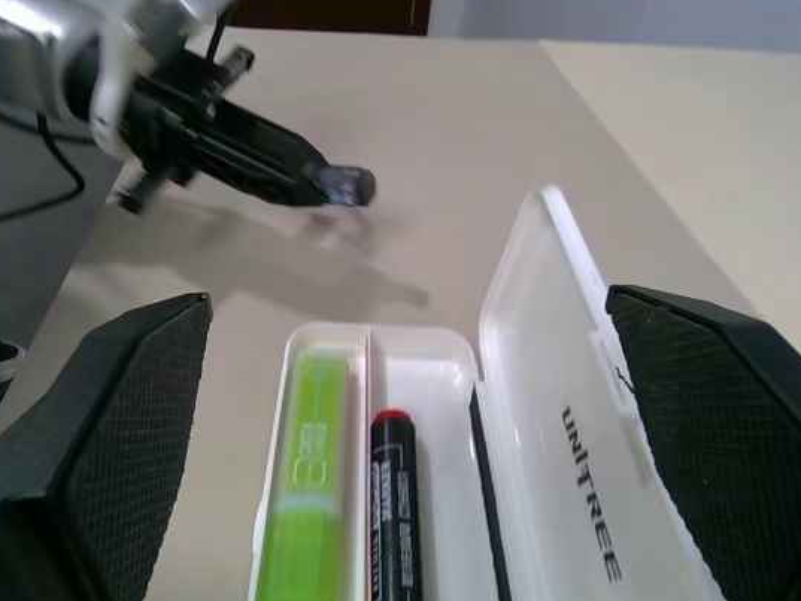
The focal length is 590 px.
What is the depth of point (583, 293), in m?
0.168
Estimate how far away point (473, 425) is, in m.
0.247
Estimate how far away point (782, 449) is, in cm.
6.3
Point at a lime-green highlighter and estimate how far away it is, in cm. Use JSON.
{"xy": [300, 573], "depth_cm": 18.6}
